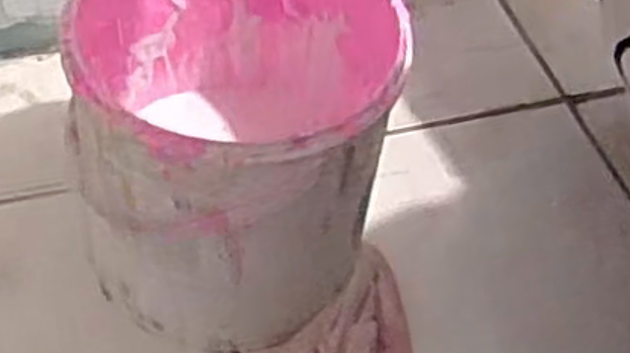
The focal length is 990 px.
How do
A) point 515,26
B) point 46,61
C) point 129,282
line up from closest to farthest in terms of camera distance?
1. point 129,282
2. point 46,61
3. point 515,26

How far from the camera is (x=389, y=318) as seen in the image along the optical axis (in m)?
0.596

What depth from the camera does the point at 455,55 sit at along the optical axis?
2.564ft

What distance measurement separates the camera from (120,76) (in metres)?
0.602

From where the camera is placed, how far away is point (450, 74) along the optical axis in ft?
2.514

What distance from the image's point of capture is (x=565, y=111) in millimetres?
748

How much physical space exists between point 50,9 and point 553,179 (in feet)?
1.279

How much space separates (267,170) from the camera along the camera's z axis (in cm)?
46.1

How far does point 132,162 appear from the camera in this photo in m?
0.478

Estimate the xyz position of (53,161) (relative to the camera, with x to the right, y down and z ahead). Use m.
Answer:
(-0.177, -0.010, 0.659)

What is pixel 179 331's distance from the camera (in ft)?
1.950

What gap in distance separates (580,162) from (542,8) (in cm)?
14.6

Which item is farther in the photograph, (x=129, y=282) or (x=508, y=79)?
(x=508, y=79)

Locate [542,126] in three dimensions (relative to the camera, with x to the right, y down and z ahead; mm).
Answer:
(168, -38, 747)

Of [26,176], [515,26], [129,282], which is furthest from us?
[515,26]

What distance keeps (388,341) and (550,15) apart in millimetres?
352

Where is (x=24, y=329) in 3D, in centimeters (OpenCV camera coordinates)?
(-17.7, 9.4, 59.7)

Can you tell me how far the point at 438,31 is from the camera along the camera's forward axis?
2.609ft

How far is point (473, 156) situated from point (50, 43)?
0.326m

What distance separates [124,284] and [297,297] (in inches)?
4.07

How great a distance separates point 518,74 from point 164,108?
0.288m

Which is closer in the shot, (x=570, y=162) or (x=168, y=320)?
(x=168, y=320)
